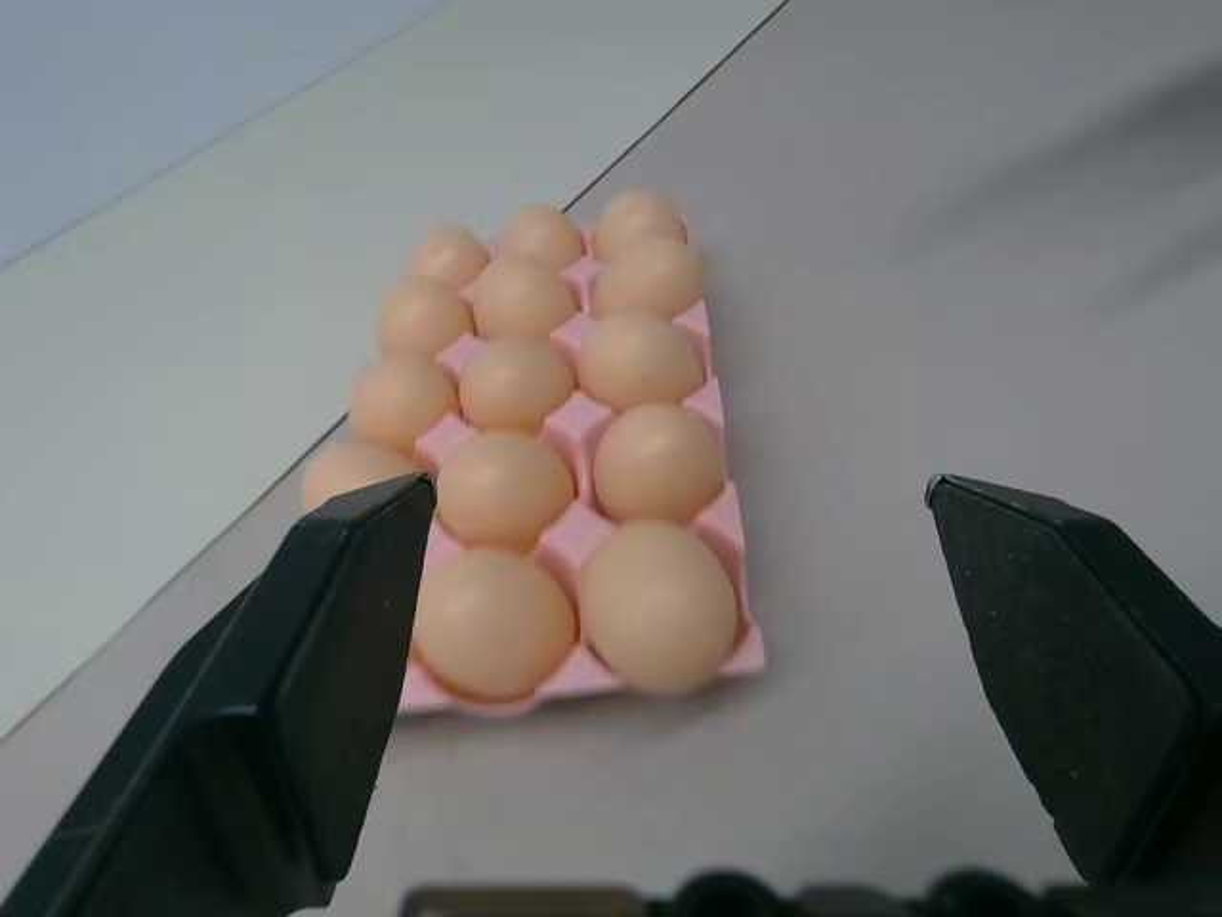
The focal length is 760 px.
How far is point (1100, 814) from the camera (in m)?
0.07
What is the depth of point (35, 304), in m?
0.47
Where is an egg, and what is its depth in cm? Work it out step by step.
Pixel: (655, 650)
Endpoints: (599, 548), (718, 667)
Size in pixels = sqrt((718 - 599)^2 + (667 - 548)^2) = 168 px
Physical size: about 4.4 cm
Distance from the camera = focal length * physical size / size in pixels = 760 * 4.4 / 168 = 19.9 cm
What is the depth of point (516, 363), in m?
0.26
